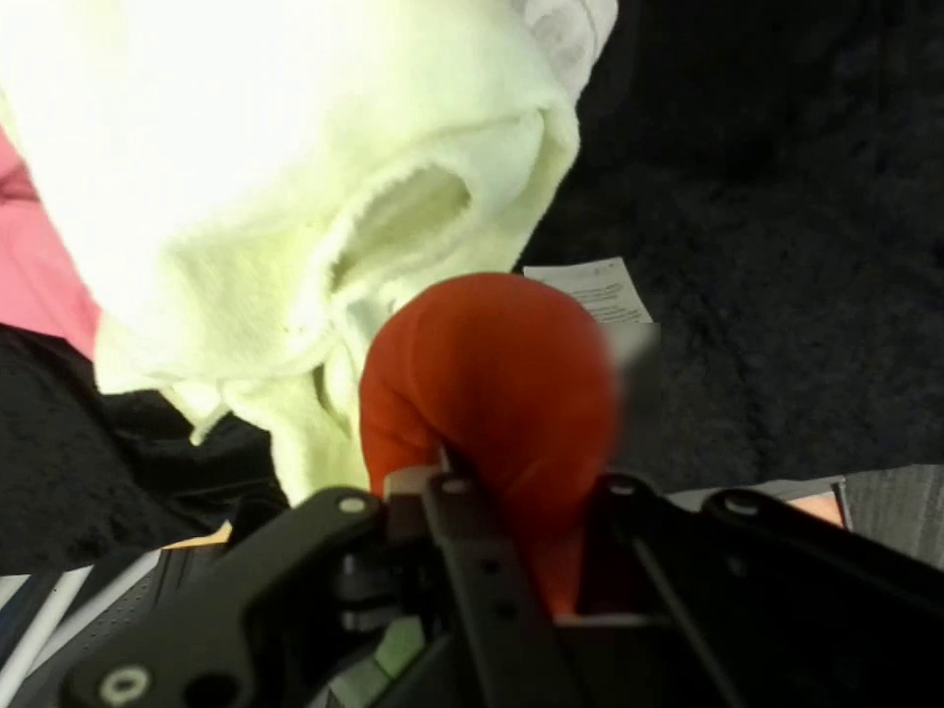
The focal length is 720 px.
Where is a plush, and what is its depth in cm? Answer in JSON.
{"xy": [487, 365], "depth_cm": 14.2}
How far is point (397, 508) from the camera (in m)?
0.124
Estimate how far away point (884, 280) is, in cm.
30.5
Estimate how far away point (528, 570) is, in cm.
9.9
